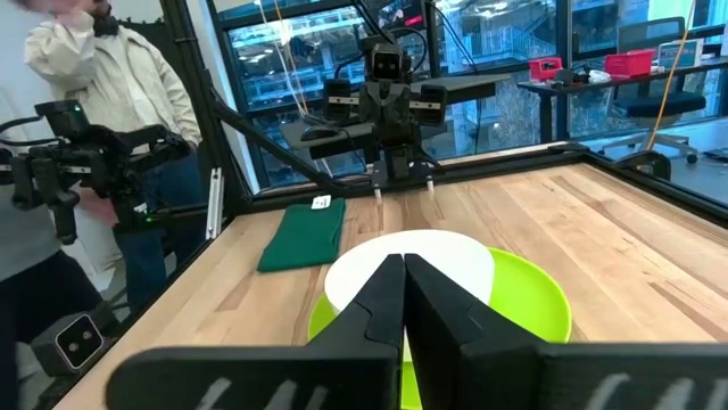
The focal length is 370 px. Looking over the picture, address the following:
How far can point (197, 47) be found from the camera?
2.273ft

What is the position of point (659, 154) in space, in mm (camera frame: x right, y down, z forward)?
(478, -85, 604)

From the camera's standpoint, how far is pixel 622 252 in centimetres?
42.3

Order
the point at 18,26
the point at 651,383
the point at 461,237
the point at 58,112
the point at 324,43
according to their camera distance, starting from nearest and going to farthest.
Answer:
1. the point at 651,383
2. the point at 461,237
3. the point at 58,112
4. the point at 18,26
5. the point at 324,43

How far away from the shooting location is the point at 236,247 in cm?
62.7

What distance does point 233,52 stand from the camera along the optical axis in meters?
3.63

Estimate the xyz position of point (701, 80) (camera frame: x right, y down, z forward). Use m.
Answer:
(2.689, -1.018, 2.967)

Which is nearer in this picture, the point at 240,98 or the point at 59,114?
the point at 59,114

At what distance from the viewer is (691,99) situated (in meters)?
2.85

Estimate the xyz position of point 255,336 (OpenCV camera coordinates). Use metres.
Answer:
(-0.125, 0.141, 0.395)

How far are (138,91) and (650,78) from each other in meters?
2.68

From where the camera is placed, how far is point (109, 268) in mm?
2845

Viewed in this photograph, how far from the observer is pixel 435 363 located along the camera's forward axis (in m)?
0.07

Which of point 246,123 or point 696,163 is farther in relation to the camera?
point 696,163

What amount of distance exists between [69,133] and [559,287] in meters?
0.86

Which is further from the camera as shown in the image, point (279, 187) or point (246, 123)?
point (279, 187)

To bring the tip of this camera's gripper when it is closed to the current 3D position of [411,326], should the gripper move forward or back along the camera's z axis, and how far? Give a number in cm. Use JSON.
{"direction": "back", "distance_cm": 2.0}

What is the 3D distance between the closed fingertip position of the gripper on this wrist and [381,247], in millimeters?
291

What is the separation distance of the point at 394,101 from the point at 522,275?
29.6cm

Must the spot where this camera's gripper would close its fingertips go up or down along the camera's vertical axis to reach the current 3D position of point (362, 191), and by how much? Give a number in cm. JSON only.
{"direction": "up", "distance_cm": 4.6}

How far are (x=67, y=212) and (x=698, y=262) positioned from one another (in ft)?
2.99

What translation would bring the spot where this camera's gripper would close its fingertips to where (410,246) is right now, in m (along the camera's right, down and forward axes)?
(0.031, 0.025, 0.282)

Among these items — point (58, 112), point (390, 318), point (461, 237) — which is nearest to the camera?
point (390, 318)

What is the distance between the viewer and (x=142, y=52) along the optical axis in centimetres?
159.5

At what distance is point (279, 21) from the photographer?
11.527 feet

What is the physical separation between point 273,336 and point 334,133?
2.834 feet

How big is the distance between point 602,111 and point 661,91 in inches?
20.32
